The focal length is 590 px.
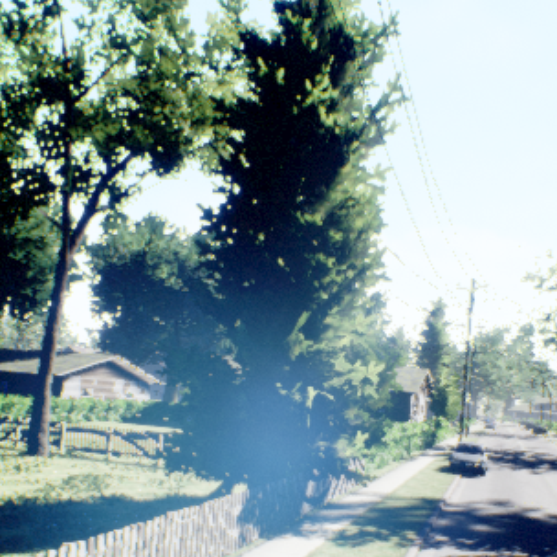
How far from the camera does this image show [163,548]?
9.33m

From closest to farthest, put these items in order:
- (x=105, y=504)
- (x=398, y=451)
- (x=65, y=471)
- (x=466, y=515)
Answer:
(x=105, y=504), (x=466, y=515), (x=65, y=471), (x=398, y=451)

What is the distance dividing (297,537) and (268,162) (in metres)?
10.1

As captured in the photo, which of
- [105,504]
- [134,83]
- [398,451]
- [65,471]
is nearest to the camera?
[105,504]

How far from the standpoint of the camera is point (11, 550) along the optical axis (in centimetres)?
1105

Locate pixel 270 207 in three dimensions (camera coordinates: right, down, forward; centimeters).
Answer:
(-16, -181, 1697)

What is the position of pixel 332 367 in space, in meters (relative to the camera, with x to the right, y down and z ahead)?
(1.48, 2.45, 15.57)

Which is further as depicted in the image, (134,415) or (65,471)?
(134,415)

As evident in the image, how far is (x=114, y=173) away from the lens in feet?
96.7

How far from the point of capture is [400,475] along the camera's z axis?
2601 cm

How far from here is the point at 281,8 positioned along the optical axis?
18.8 metres

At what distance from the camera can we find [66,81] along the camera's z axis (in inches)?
957

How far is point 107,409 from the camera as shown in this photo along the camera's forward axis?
161 feet

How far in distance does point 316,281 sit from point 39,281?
35877mm

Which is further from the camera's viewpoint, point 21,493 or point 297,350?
point 21,493

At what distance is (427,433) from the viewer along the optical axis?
45316 millimetres

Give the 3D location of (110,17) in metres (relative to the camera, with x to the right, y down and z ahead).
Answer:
(-6.41, -9.91, 26.12)

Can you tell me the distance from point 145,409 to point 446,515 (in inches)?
1579

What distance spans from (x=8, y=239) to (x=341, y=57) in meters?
35.0

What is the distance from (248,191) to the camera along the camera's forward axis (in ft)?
58.9

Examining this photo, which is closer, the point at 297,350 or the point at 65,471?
the point at 297,350

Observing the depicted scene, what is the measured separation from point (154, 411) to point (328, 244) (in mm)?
41714

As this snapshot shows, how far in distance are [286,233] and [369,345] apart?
3.85 meters
